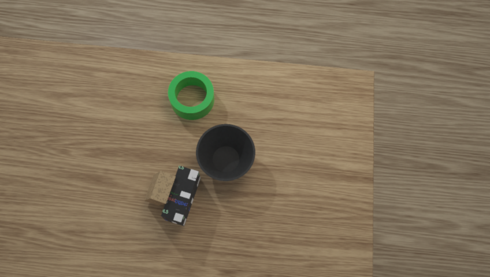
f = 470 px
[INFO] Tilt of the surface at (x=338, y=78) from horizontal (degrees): 0
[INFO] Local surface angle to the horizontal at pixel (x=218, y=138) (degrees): 60
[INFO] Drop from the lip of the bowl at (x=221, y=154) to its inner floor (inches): 2.5
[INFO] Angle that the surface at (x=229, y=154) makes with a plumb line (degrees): 90
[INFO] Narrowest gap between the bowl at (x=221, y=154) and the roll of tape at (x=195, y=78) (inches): 2.2
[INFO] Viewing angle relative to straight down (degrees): 17
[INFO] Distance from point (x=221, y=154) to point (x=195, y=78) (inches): 7.6
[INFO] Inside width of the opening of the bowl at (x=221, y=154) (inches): 4.9
